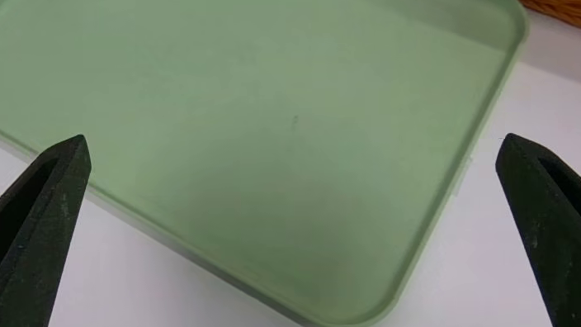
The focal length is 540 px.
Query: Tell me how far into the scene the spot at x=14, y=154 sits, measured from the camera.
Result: roughly 0.365 m
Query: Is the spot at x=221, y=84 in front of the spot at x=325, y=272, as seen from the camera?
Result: no
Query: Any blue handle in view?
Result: no
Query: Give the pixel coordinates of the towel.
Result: I don't see any towel in this image.
